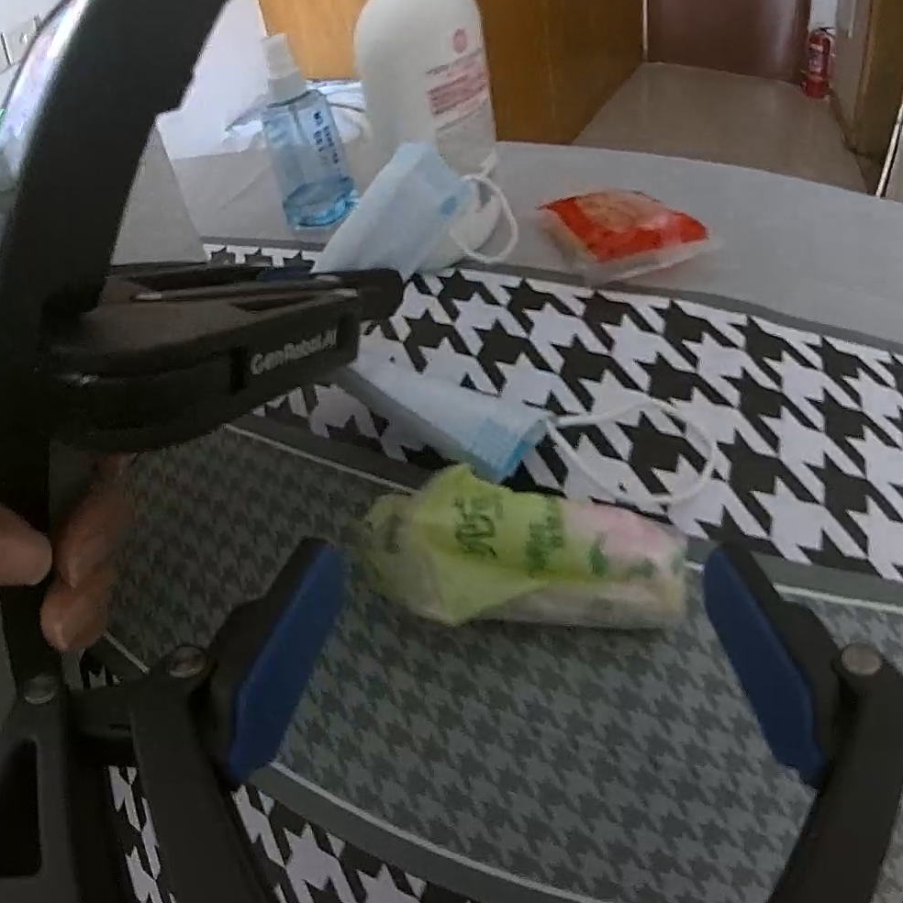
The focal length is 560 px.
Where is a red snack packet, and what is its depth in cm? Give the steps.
Location: (609, 233)
Opposite edges: (559, 246), (688, 214)
Size in the image = √((688 − 559)² + (246 − 214)²) = 133 px
Actual size ≈ 6.4 cm
Depth = focal length × actual size ÷ size in the image = 560 × 6.4 ÷ 133 = 26.9 cm
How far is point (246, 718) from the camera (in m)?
0.064
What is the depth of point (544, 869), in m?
0.105
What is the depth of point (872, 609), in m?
0.142
